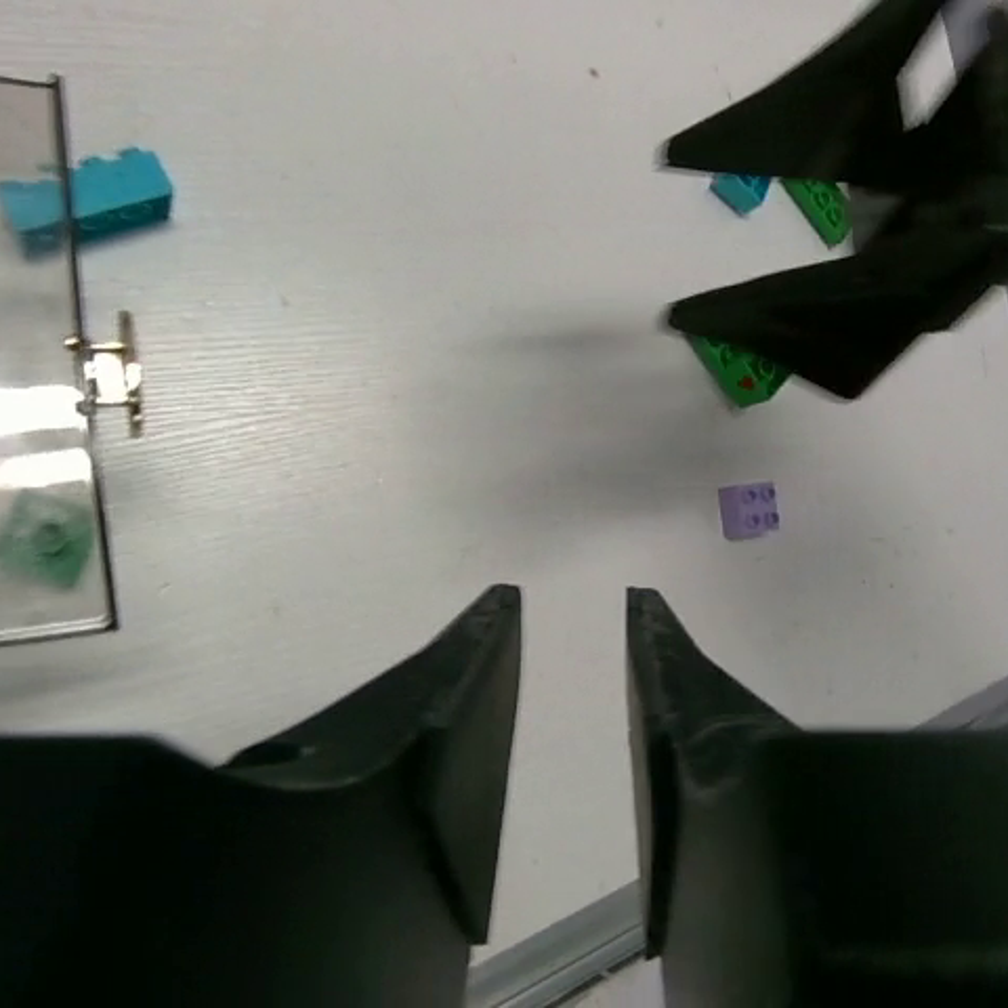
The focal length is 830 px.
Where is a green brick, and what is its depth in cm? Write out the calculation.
Location: (45, 536)
Edges: (31, 578), (58, 496)
Apparent size = √((58 − 31)² + (578 − 496)²) = 86 px
Real size ≈ 3.6 cm
Distance from the camera = focal length × real size / apparent size = 830 × 3.6 / 86 = 34.7 cm
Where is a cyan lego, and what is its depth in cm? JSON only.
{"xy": [120, 194], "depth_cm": 34.4}
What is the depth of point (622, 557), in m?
0.49
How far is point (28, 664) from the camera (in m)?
0.34
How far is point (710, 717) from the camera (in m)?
0.09
